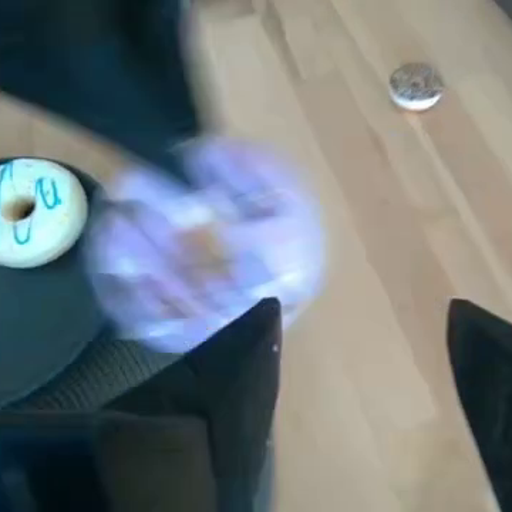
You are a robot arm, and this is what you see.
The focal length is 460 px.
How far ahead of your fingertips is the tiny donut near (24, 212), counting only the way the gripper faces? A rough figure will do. about 9 in
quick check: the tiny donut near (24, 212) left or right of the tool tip left
